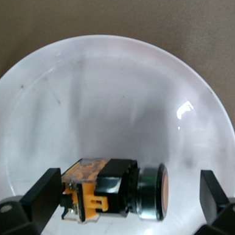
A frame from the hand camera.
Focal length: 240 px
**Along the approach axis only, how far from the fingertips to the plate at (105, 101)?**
0.014 metres

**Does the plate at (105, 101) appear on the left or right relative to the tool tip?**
left

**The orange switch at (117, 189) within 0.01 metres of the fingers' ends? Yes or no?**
no

